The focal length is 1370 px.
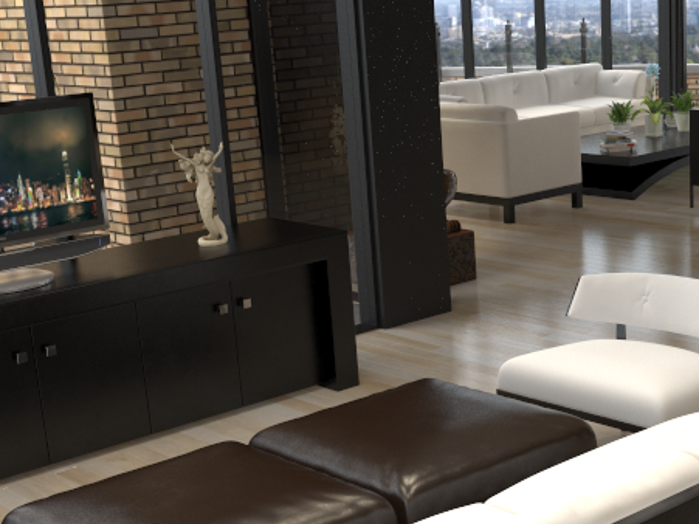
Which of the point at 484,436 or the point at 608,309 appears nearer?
the point at 484,436

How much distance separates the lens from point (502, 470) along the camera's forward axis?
4098mm

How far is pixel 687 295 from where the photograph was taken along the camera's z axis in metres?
5.13

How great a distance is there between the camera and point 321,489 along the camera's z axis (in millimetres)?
3850

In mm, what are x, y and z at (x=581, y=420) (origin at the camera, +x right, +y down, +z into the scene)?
(749, 511, 4347)

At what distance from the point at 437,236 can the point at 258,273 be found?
1799 millimetres

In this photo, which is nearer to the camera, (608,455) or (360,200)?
(608,455)

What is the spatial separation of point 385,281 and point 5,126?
2450mm

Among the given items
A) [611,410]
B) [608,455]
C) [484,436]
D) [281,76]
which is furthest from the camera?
[281,76]

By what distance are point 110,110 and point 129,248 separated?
0.66 metres

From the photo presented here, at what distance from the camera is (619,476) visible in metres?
2.88

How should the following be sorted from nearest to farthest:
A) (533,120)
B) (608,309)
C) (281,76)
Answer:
(608,309)
(281,76)
(533,120)

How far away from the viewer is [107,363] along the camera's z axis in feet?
18.6

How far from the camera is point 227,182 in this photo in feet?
22.0

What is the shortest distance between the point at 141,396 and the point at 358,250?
1.90 meters

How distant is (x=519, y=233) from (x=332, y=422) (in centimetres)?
556

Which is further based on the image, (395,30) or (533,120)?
(533,120)

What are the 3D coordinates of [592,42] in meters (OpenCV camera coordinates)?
(2.51, -2.25, 14.11)

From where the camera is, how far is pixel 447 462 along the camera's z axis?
4.02 meters

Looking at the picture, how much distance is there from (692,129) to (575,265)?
2184mm

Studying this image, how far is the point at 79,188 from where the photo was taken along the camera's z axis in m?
5.76

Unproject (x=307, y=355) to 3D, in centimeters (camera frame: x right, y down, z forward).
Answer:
(-19, 43, 632)

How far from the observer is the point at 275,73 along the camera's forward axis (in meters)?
6.89
